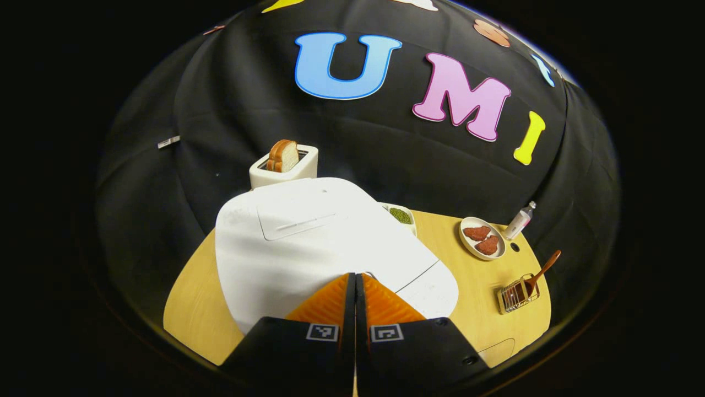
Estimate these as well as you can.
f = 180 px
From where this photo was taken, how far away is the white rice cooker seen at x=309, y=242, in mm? I'd say 182 millimetres.
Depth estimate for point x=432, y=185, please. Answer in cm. Somewhere near 57.7 centimetres.
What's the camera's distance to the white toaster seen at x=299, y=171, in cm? The camera is 35.8 centimetres from the white toaster seen at x=299, y=171.
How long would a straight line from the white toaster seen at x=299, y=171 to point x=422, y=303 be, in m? About 0.342 metres.
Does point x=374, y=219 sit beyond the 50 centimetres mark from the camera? no
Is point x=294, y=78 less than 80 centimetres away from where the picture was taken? yes
